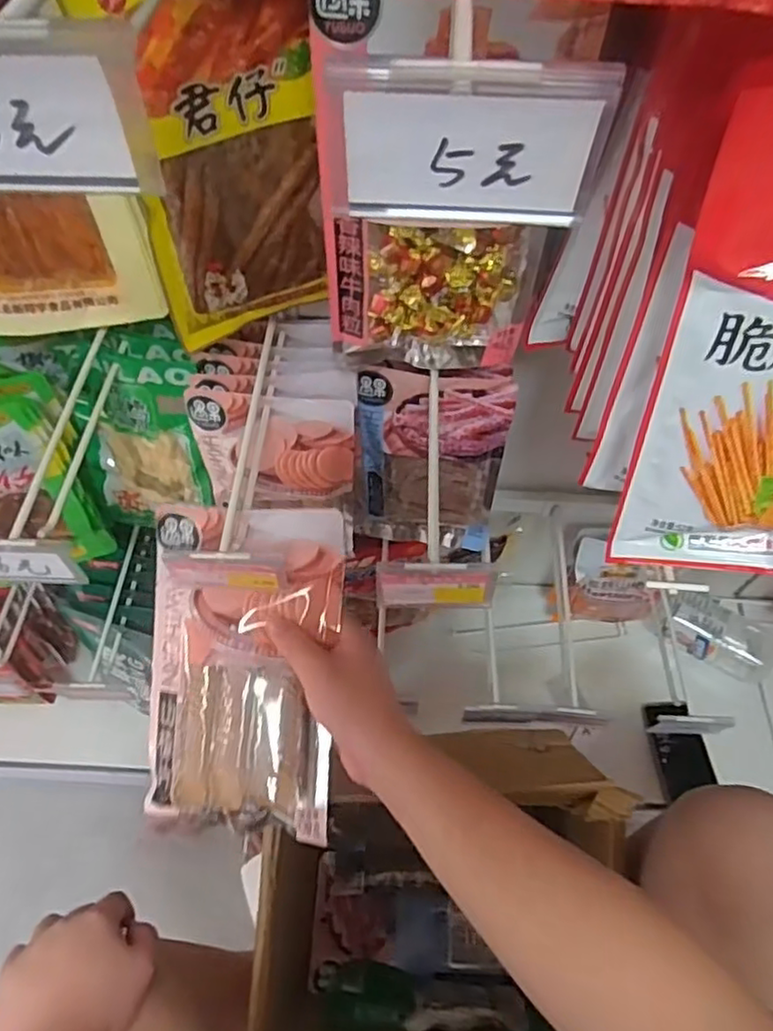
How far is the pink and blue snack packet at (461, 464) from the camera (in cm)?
68.3
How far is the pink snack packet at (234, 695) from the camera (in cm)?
50.3
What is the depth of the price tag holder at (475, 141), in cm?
19.2
